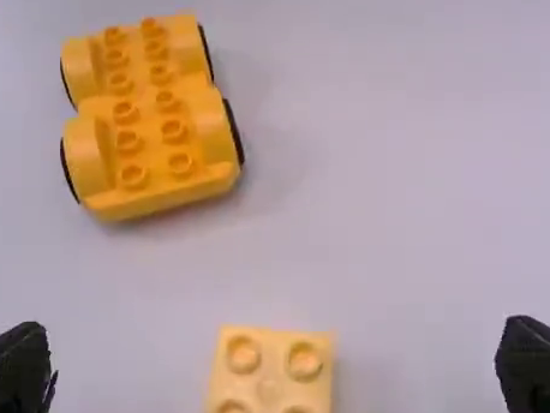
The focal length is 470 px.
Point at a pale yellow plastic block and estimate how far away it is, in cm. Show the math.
Pixel: (267, 408)
Opposite edges: (209, 390), (330, 395)
Span in pixels = sqrt((330 - 209)^2 + (395 - 390)^2) = 121 px
True span: about 3.1 cm
Depth = focal length * true span / span in pixels = 470 * 3.1 / 121 = 12.0 cm
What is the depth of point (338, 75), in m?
0.22
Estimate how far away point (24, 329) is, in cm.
8.7
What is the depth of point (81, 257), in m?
0.17
